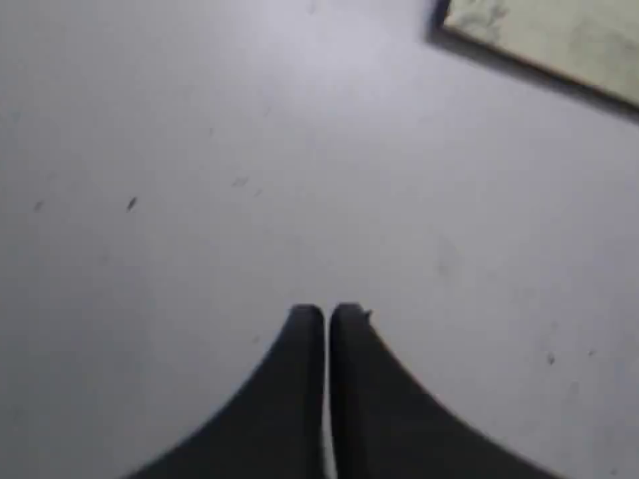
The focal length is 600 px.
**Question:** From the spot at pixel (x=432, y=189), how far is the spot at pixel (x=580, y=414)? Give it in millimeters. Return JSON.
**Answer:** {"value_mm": 102}

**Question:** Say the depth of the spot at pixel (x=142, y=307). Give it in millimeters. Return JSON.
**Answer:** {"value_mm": 204}

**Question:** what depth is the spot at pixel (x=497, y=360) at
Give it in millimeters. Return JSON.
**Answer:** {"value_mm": 228}

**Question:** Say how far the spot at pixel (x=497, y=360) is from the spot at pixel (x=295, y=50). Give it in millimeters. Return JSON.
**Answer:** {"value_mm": 139}

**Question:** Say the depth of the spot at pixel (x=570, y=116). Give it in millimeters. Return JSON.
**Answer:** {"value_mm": 242}

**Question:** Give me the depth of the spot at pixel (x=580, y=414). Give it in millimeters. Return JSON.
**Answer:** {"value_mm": 233}

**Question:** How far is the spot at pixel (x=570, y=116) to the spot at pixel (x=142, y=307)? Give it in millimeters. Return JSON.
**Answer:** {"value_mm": 181}

